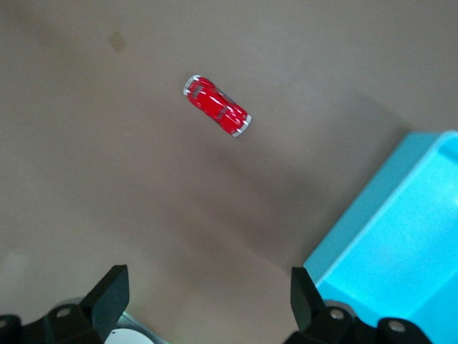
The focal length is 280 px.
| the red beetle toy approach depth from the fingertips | 28.4 centimeters |
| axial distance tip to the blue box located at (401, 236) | 30.2 centimeters |
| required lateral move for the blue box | Right |
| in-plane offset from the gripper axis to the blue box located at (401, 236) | Right by 31.1 centimeters, down by 8.7 centimeters |
